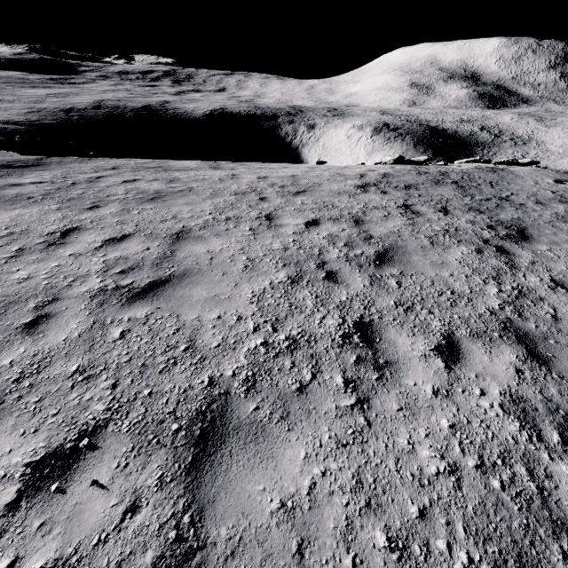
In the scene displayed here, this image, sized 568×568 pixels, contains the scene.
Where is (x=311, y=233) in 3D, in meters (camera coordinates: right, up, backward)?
(0.59, 1.09, -6.20)

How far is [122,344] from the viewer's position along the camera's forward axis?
331cm

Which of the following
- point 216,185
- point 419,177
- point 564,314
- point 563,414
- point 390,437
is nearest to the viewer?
point 390,437

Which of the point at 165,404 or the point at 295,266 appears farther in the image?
the point at 295,266

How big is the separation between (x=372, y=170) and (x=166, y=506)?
13015 mm

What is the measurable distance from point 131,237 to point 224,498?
493 cm

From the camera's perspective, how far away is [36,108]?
7188 cm

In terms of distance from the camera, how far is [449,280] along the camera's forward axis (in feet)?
16.2

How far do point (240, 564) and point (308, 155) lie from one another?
8586 cm

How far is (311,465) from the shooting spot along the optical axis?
2369 mm

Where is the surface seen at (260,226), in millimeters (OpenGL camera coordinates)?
(-526, 1280, -6352)

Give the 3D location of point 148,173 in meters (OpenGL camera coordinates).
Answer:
(-4.59, 3.74, -9.62)

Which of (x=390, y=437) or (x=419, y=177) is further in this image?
(x=419, y=177)

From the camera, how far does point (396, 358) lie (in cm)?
338

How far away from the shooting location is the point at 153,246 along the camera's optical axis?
17.4 feet

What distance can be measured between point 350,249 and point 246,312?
2.77 meters

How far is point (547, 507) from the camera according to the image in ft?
7.30

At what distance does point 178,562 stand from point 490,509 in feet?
7.55

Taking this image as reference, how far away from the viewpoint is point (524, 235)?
6840 millimetres

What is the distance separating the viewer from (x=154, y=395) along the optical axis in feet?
9.21

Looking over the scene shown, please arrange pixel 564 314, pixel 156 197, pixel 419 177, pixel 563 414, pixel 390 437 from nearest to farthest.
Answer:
pixel 390 437
pixel 563 414
pixel 564 314
pixel 156 197
pixel 419 177

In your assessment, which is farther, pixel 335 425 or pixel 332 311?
pixel 332 311

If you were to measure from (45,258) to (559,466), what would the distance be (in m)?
7.06
